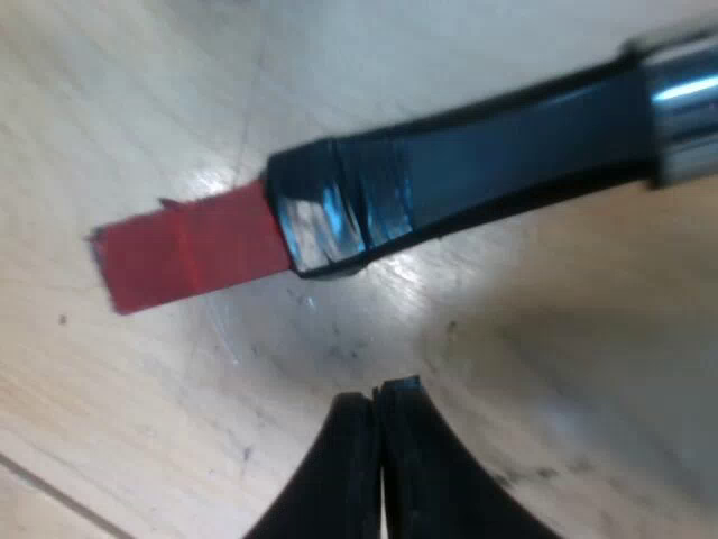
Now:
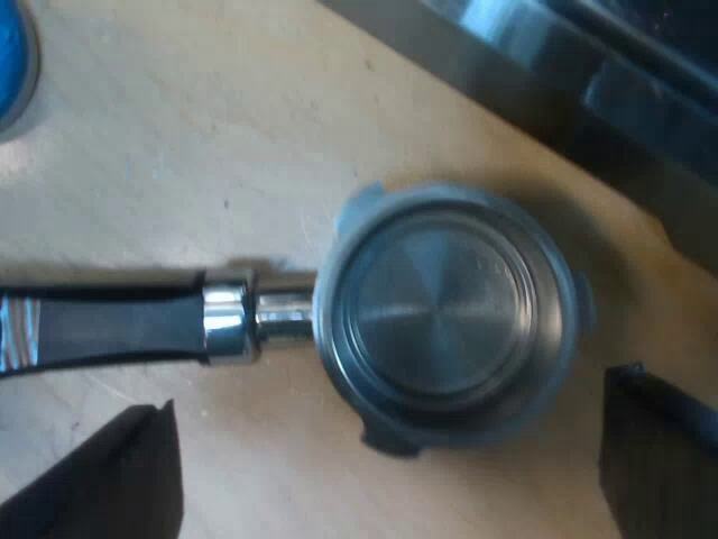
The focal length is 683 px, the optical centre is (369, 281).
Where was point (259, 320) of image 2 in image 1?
out of view
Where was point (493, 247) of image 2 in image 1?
out of view
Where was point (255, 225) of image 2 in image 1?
out of view
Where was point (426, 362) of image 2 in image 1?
out of view
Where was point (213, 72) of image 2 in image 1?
out of view
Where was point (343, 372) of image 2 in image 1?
out of view
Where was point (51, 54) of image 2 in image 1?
out of view
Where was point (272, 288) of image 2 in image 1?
out of view
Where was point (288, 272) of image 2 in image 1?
out of view
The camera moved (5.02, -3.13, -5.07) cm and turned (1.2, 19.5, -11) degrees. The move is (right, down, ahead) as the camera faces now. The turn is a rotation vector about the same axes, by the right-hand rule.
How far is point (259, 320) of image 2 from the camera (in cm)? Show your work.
In image 1: out of view, so can't triangulate
Depth ≈ 17.7 cm
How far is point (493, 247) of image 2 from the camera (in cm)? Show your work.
In image 1: out of view, so can't triangulate
Depth ≈ 16.6 cm
